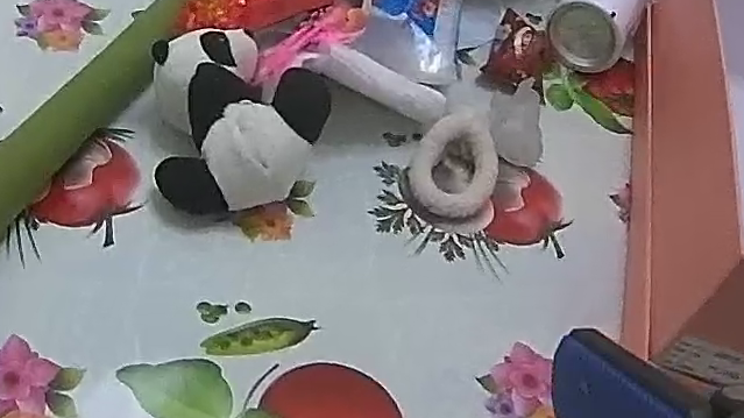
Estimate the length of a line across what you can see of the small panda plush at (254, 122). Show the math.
Physical span ≈ 8.7 cm
Opposite edges: (170, 124), (325, 121)
Apparent span = √((325 - 170)² + (124 - 121)²) = 155 px
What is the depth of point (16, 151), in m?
0.43
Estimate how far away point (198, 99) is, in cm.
45.6
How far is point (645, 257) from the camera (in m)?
0.46
